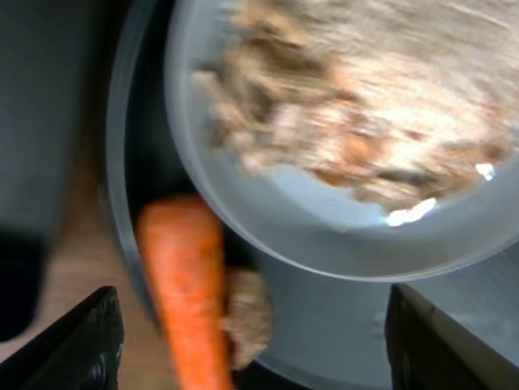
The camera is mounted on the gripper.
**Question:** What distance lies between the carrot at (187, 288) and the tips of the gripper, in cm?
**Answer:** 10.5 cm.

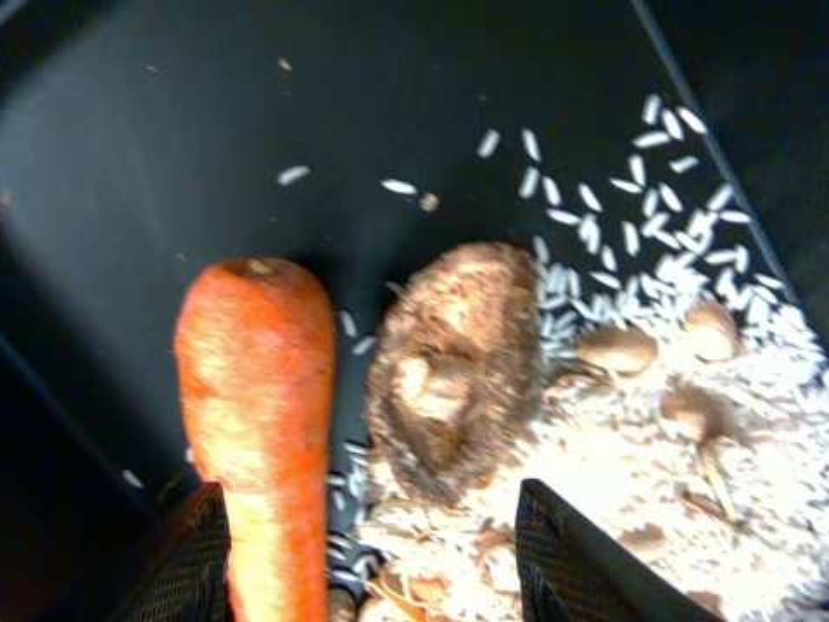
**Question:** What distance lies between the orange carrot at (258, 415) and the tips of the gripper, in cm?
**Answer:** 2.8 cm.

